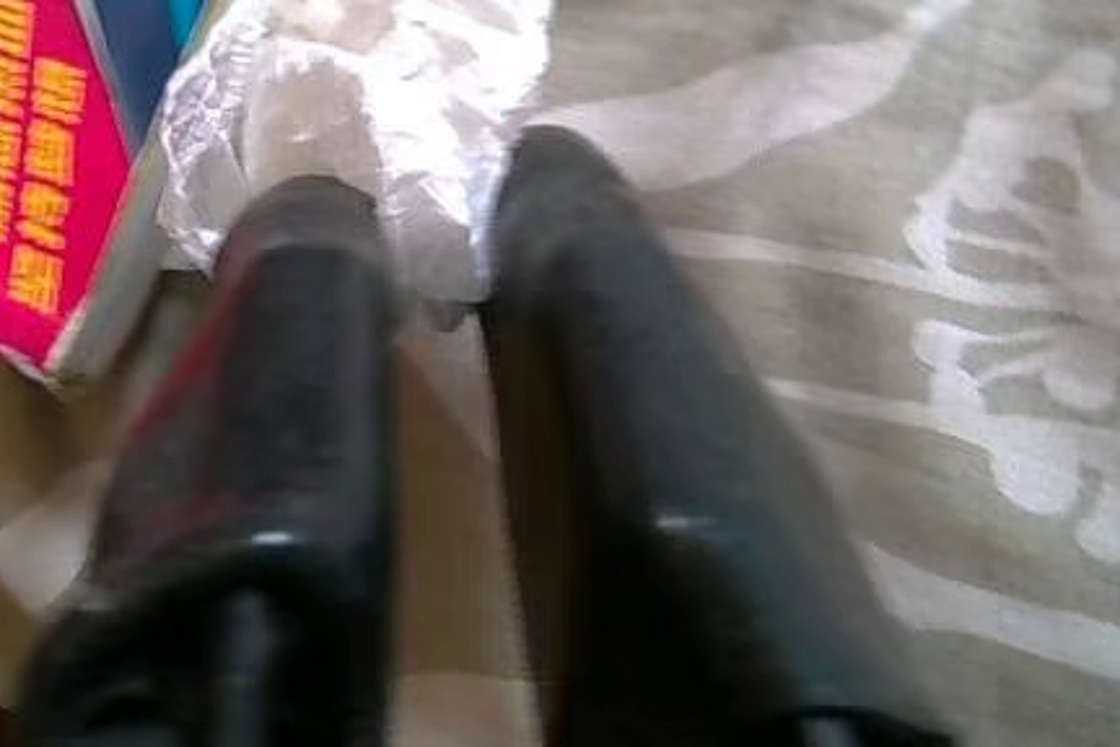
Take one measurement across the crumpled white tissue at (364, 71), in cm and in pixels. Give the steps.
Actual size ≈ 3.7 cm
Opposite edges: (210, 29), (525, 116)
Size in pixels = √((525 − 210)² + (116 − 29)²) = 327 px
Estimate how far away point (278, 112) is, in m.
0.111
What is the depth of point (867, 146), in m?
0.108
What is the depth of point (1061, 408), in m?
0.105
